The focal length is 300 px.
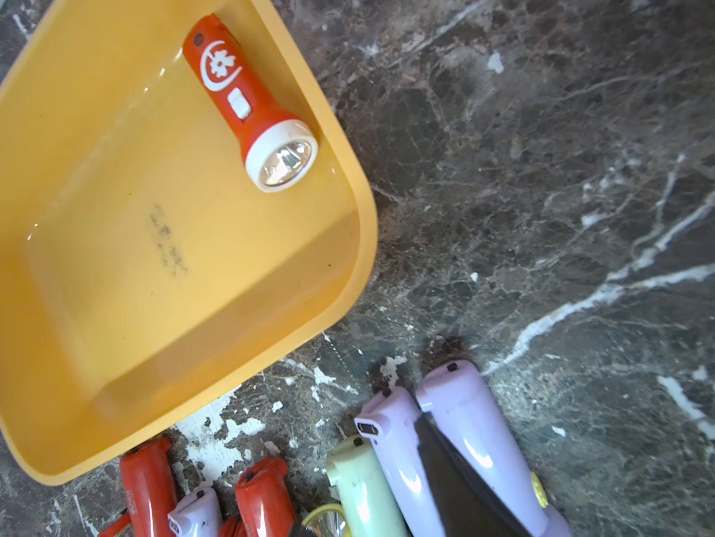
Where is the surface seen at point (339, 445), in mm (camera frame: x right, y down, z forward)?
(-14, 114, 208)

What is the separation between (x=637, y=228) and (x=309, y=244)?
191 mm

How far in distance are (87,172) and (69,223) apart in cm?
4.7

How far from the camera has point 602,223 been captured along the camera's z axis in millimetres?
187

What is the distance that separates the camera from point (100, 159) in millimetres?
231

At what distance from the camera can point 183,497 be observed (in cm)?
22.6

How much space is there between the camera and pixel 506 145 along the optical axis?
7.50 inches

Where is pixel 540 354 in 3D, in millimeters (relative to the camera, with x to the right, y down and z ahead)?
(109, 48, 194)

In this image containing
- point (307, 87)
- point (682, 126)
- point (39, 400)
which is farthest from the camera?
point (39, 400)

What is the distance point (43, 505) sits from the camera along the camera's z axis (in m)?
0.298

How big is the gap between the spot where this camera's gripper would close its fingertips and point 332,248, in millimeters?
127

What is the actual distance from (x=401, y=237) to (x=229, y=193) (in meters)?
0.131

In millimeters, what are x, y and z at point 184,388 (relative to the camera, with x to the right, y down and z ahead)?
(-133, 86, 218)

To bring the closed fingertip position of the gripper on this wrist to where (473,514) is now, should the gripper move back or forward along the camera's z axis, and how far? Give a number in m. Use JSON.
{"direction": "back", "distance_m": 0.032}

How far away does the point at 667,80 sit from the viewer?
0.591ft

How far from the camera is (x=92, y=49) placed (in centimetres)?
18.2

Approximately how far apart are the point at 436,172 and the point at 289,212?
0.333 ft

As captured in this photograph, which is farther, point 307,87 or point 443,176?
point 443,176

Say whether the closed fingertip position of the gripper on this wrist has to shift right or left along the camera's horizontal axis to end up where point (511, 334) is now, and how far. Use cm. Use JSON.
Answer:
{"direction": "right", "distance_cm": 10.3}

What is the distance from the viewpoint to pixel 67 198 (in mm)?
239

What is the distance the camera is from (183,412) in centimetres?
15.7

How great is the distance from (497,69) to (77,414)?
39.5 cm

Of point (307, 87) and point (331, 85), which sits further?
point (331, 85)

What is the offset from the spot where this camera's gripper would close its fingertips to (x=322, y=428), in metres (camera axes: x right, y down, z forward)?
(-0.016, 0.055, 0.116)

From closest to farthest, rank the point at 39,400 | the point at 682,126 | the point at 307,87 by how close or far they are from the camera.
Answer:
the point at 307,87 < the point at 682,126 < the point at 39,400

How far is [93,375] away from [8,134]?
7.34 inches

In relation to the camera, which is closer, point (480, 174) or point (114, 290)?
point (480, 174)
